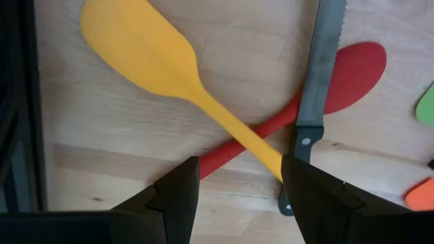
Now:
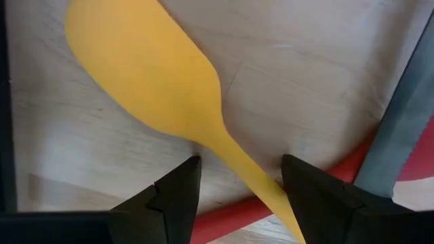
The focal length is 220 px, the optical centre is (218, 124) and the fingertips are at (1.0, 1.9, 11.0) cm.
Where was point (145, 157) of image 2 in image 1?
[145, 117]
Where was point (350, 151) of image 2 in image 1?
[292, 97]
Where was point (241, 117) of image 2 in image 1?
[212, 78]
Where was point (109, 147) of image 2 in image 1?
[117, 113]
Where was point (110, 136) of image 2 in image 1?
[117, 104]
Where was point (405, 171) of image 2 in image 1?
[327, 105]
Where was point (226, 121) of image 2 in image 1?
[202, 82]
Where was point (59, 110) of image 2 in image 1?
[77, 88]
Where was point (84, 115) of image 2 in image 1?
[97, 89]
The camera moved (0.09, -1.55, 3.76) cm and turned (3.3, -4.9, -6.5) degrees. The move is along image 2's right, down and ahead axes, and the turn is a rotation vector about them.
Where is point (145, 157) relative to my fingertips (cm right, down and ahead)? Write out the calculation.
Match in image 1: (145, 117)
Lens distortion: small
Corrected for the turn = (145, 117) rotated by (-3.3, 4.9, 6.5) degrees = (166, 123)
Parallax in y = 123 - 157 = -34 px
Pixels from centre = 123 - 124 = -1 px
Depth = (focal length * move down - pixels from centre * move ahead) / parallax = (220 * (-1.55) - (-1) * 3.76) / (-34) = (-341 - (-3.76)) / (-34) = -337.24 / (-34) = 9.9 cm
Right of the camera = (x - centre x) * depth / focal length = (145 - 218) * 9.9 / 220 = -3.3 cm
Down from the camera = (y - centre y) * depth / focal length = (157 - 124) * 9.9 / 220 = 1.5 cm
Offset = (right, down, depth) - fingertips = (-3.3, 1.5, 9.9) - (1.0, 1.9, 11.0) = (-4.3, -0.4, -1.1) cm
Between the fingers? maybe
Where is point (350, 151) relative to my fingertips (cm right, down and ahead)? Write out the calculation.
Match in image 1: (292, 97)
Lens distortion: small
Corrected for the turn = (292, 97) rotated by (-3.3, 4.9, 6.5) degrees = (315, 119)
Parallax in x = 315 - 350 = -35 px
Pixels from centre = 315 - 218 = 97 px
Depth = (focal length * move right - pixels from centre * move ahead) / parallax = (220 * 0.09 - 97 * 3.76) / (-35) = (19.8 - 364.72) / (-35) = -344.92 / (-35) = 9.9 cm
Right of the camera = (x - centre x) * depth / focal length = (350 - 218) * 9.9 / 220 = 5.9 cm
Down from the camera = (y - centre y) * depth / focal length = (151 - 124) * 9.9 / 220 = 1.2 cm
Offset = (right, down, depth) - fingertips = (5.9, 1.2, 9.9) - (1.0, 1.9, 11.0) = (4.9, -0.7, -1.1) cm
Between the fingers? maybe
